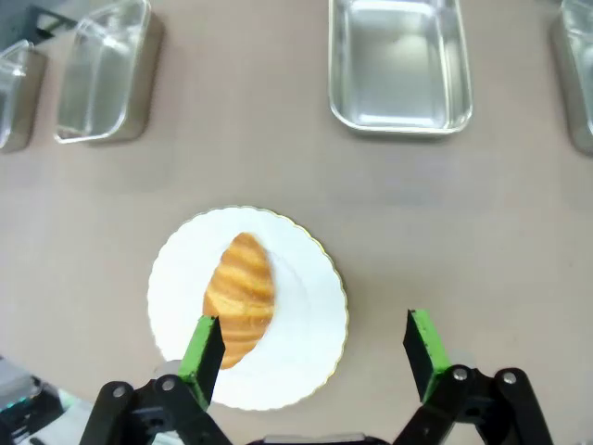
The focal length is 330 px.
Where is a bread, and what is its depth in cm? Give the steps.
Position in the image: (239, 295)
Opposite edges: (208, 287), (272, 319)
Apparent size = √((272 - 208)² + (319 - 287)²) = 72 px
Real size ≈ 6.9 cm
Depth = focal length × real size / apparent size = 330 × 6.9 / 72 = 31.6 cm
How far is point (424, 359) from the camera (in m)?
0.105
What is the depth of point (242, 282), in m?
0.308
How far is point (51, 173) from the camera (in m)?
0.395
